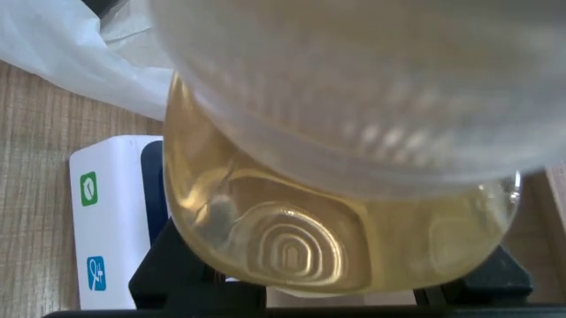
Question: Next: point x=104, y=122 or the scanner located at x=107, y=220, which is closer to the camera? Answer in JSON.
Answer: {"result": "scanner located at x=107, y=220"}

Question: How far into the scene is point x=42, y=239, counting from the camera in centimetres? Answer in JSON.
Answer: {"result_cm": 15.8}

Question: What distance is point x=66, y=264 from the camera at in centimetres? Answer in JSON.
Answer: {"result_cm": 16.3}

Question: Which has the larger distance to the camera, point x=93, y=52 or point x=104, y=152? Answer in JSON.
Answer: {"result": "point x=104, y=152"}

